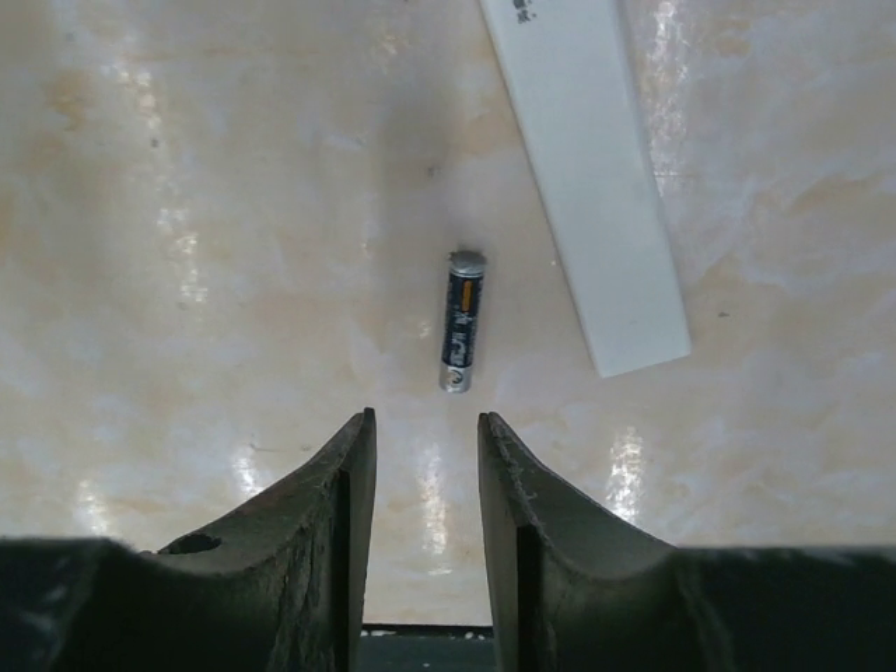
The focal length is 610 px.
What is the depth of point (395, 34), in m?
0.145
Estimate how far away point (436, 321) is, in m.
0.182
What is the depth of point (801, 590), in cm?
3.3
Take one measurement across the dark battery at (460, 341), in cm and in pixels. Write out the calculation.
Actual size ≈ 4.4 cm
Edges: (456, 393), (469, 250)
Size in the image = √((469 - 456)² + (393 - 250)²) = 144 px
